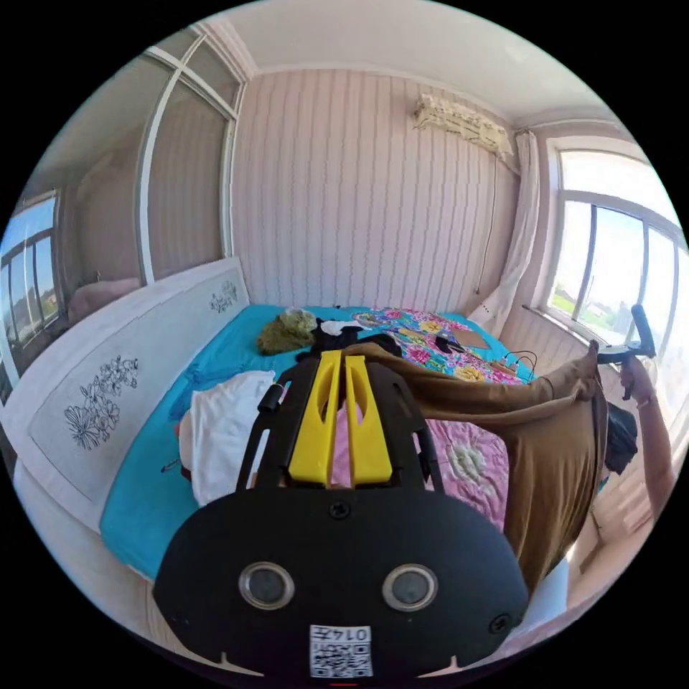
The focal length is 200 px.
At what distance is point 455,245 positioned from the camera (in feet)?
5.34

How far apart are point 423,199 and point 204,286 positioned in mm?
1844

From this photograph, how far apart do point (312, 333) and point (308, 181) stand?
125.9 centimetres

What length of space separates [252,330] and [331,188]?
129.2 centimetres

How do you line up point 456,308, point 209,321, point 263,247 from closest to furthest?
point 209,321
point 263,247
point 456,308

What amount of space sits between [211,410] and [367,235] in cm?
170.4

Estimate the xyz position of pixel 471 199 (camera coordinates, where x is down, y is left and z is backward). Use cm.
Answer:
(-143.8, -116.8, -136.7)

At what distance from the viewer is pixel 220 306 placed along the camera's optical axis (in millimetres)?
1253

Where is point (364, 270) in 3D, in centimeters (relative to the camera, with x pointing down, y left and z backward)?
(-73.9, -15.7, -173.1)

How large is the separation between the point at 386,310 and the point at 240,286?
1.35 metres

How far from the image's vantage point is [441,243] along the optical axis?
1618mm

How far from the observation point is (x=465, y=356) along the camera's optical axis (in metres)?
1.26

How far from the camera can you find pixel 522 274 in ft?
4.93

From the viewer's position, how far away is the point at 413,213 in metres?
1.47

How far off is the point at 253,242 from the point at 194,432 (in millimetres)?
1686

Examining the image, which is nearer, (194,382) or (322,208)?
(194,382)

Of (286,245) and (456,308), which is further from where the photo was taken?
(456,308)

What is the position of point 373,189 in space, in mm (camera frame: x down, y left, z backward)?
(-1346, -216, -1344)

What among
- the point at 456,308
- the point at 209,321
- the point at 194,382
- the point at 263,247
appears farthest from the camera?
the point at 456,308

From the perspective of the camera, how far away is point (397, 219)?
1.50m

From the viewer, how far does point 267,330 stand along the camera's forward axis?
1.23 meters

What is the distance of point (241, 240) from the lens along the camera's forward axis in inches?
57.55

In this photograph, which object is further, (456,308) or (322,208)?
(456,308)
